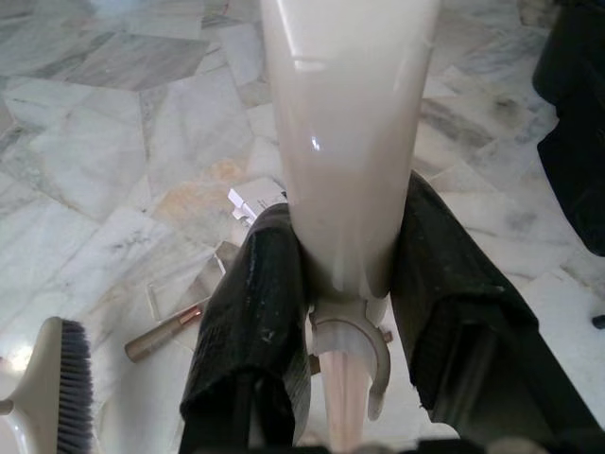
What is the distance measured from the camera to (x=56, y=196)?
1.041 metres

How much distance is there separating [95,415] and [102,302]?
23.7 centimetres

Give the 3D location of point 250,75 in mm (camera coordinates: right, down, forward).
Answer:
(-173, -483, 1260)

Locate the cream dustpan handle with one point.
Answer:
[344,142]

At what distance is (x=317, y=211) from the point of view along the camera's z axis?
64 millimetres

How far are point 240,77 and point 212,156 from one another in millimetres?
347

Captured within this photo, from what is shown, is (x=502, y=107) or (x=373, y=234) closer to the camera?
(x=373, y=234)

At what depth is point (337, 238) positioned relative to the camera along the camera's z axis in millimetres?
66

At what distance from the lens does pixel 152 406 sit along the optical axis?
745 mm

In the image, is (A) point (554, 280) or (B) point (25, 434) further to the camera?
(A) point (554, 280)

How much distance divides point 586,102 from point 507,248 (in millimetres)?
350

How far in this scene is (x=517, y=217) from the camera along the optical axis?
909mm

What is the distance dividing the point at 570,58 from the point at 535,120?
0.166 m

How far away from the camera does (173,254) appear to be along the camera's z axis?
36.07 inches

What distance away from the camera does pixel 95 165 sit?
109.1 centimetres

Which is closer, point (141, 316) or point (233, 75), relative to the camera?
point (141, 316)

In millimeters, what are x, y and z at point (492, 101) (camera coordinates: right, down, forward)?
(557, -354, 1122)

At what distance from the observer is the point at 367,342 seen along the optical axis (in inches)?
2.95
